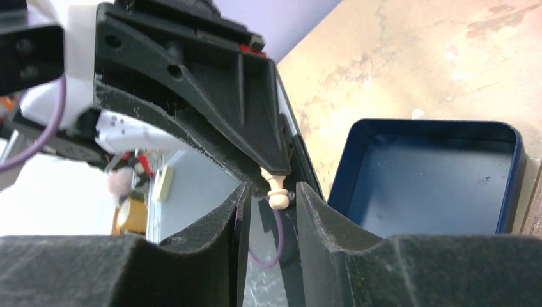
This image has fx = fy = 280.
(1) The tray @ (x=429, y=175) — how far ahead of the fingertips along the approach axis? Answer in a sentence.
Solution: Looking down the gripper's axis, the fingertips are behind the tray by 115 millimetres.
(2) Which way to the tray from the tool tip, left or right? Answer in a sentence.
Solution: Relative to the end effector, the tray falls on the right.
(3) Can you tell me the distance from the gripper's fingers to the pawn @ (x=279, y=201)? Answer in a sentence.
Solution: The pawn @ (x=279, y=201) is located 13 millimetres from the end effector's fingertips.
